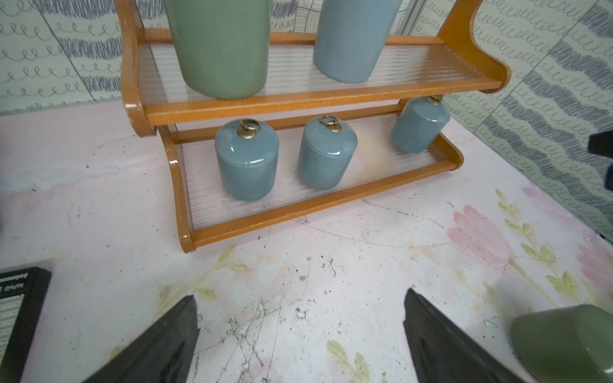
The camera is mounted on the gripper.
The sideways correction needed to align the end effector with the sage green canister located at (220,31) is 5.8 cm left.
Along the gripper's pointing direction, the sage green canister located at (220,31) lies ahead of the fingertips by 12.0 cm.
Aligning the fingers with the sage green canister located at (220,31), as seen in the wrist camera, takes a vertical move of 11.1 cm up.
